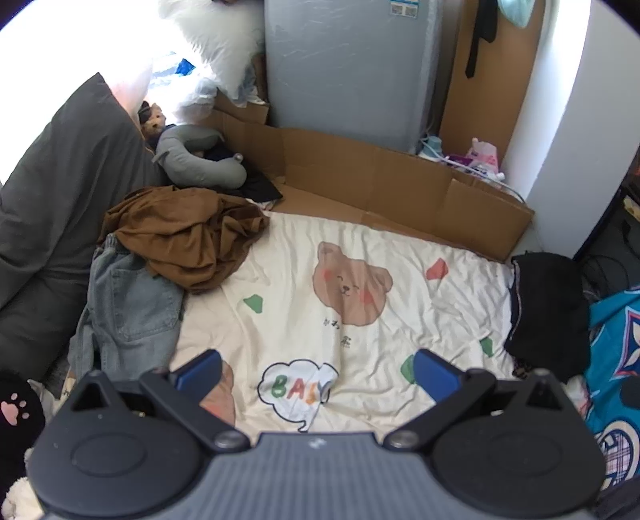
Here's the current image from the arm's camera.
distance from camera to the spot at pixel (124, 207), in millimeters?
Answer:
606 mm
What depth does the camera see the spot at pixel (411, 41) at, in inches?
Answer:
19.9 in
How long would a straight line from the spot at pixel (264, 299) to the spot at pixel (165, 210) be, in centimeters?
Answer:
32.1 cm
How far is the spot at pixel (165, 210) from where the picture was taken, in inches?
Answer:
24.4 in
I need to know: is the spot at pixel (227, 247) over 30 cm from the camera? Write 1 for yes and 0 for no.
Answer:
1
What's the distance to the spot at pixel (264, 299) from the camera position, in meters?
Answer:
0.661 m
